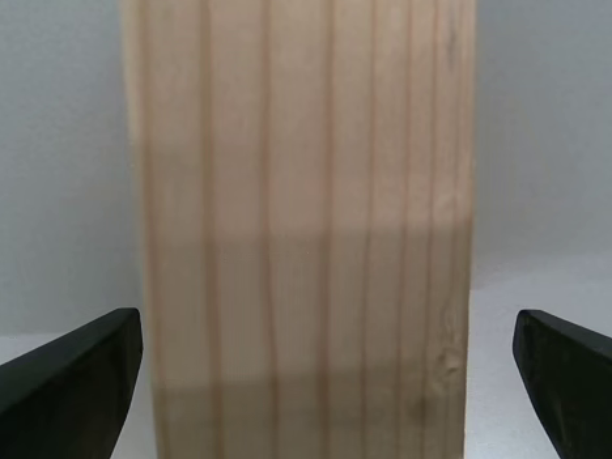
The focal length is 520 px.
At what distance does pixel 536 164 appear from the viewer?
4.75 inches

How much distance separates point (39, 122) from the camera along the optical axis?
0.103 metres

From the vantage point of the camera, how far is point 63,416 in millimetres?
75

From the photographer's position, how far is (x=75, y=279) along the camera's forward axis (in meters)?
0.108

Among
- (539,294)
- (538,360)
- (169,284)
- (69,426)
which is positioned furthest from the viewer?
(539,294)

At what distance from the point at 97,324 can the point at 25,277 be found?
0.025 meters

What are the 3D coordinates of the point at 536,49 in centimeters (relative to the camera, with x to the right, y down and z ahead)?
(5.0, -3.9, 11.6)

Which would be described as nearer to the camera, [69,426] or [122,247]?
[69,426]

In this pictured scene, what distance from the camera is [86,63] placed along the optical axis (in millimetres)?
102

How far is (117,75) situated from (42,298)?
49 mm

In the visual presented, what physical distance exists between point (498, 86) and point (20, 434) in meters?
0.110

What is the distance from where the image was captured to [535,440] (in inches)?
5.21

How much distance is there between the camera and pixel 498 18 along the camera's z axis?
0.114m

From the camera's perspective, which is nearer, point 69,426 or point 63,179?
point 69,426

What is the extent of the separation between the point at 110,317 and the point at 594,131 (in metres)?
0.112

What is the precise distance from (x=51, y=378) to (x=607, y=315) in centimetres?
12.4

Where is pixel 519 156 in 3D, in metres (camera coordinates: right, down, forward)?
(0.048, -0.016, 0.120)

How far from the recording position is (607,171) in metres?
0.124

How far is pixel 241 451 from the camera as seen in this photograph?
0.197 feet

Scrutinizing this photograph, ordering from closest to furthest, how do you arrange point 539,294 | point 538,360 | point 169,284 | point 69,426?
point 169,284, point 69,426, point 538,360, point 539,294

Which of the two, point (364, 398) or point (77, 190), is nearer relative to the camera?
point (364, 398)

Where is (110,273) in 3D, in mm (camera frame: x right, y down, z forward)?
(-42, 9, 109)
